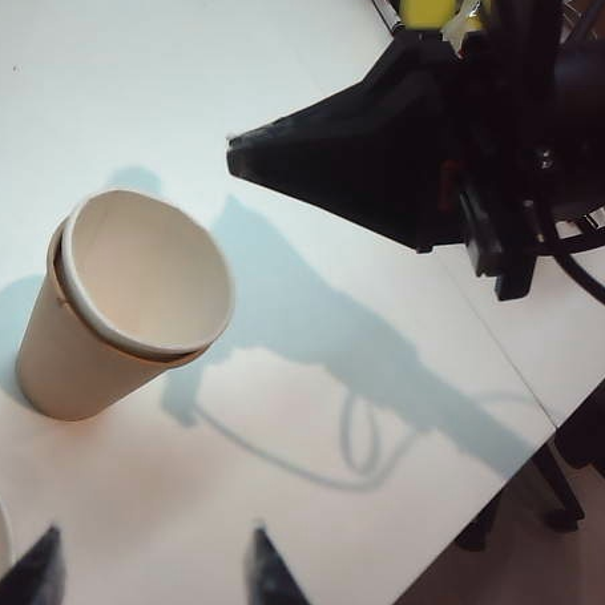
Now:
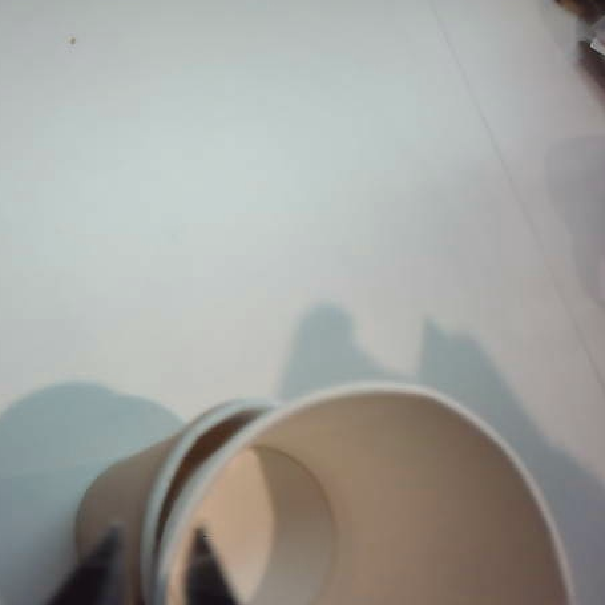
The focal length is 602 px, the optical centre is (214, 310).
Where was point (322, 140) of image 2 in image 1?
[212, 133]
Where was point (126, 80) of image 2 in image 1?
[57, 94]
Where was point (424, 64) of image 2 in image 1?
[288, 83]
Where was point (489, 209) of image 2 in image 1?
hidden
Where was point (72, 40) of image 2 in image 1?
[13, 70]
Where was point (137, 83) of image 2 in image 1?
[65, 96]
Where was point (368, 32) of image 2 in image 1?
[240, 63]
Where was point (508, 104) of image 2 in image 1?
hidden
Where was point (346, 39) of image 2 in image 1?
[222, 67]
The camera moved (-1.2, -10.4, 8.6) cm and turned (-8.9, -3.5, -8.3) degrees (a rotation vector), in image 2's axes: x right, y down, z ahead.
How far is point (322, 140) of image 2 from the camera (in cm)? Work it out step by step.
Match in image 1: (212, 133)
Lens distortion: small
Corrected for the turn = (212, 133) rotated by (8.9, 3.5, 8.3) degrees = (284, 30)
Shift in y = 30 - 140 = -110 px
Pixels from centre = 30 - 310 = -280 px
Depth = (focal length * move down - pixels from centre * move ahead) / shift = (602 * (-10.4) - (-280) * 8.6) / (-110) = (-6260.8 - (-2408)) / (-110) = -3852.8 / (-110) = 35.0 cm
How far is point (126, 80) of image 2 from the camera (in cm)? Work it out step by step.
Match in image 1: (57, 94)
Lens distortion: small
Corrected for the turn = (57, 94) rotated by (8.9, 3.5, 8.3) degrees = (127, -34)
Shift in y = -34 - 80 = -114 px
Pixels from centre = -34 - 310 = -344 px
Depth = (focal length * move down - pixels from centre * move ahead) / shift = (602 * (-10.4) - (-344) * 8.6) / (-114) = (-6260.8 - (-2958.4)) / (-114) = -3302.4 / (-114) = 29.0 cm
